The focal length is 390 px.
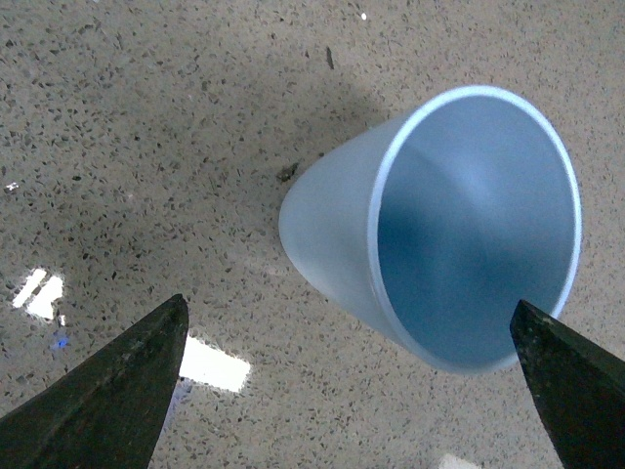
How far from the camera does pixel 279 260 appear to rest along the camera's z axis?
18.8cm

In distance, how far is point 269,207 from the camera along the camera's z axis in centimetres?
18.5

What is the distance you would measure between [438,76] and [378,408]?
19.2cm

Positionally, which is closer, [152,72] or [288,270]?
[152,72]

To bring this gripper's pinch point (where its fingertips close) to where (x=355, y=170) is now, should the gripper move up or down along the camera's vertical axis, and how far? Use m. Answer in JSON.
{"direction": "up", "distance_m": 0.040}

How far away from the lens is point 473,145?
0.436 feet

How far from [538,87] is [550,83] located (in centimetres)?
1.3

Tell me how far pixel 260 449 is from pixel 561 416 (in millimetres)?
146

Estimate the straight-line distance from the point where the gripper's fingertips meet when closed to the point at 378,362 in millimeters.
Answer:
126

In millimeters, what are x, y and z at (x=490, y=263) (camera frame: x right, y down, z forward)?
(65, 8, 142)

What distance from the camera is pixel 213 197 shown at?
0.174 meters

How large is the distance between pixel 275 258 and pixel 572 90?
251 mm

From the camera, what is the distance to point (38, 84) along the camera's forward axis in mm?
145

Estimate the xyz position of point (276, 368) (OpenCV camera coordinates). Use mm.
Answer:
(-17, 63, 190)

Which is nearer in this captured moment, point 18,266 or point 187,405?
point 18,266

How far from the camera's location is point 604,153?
0.295m

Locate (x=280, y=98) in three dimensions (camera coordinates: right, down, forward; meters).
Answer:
(-0.015, -0.067, 0.185)

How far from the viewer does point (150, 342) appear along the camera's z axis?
3.19 inches

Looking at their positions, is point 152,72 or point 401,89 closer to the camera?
point 152,72

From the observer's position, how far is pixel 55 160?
148 mm

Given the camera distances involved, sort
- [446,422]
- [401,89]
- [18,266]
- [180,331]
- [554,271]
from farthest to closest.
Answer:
[446,422], [401,89], [18,266], [554,271], [180,331]

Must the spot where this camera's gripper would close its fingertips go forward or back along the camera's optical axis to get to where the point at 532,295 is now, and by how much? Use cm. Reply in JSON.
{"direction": "forward", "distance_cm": 2.2}

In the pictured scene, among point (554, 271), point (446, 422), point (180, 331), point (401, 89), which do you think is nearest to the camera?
point (180, 331)

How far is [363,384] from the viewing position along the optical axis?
212mm

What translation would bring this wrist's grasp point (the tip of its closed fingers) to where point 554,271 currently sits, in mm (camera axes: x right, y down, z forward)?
(67, -12, 20)

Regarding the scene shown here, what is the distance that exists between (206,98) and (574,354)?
0.527 ft

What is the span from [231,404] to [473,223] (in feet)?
0.439
